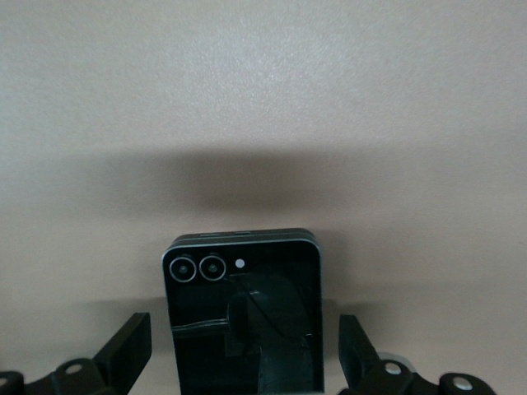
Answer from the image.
* **fingertips to the square black flip phone at (243, 309):** 2.5 centimeters
